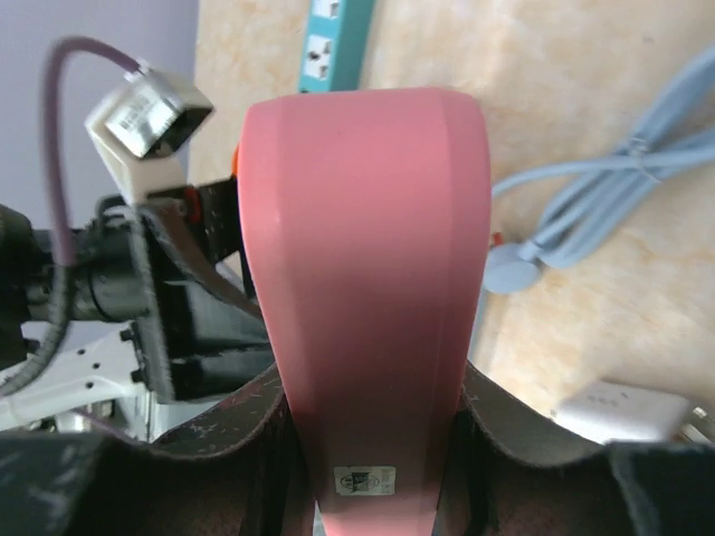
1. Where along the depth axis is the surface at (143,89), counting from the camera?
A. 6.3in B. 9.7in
B
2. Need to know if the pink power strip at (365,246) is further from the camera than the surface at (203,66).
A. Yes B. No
B
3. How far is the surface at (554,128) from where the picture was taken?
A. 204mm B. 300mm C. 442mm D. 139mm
B
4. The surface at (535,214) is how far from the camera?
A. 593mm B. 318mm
B
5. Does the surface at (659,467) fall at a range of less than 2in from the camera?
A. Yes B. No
A
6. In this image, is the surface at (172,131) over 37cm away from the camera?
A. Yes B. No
B
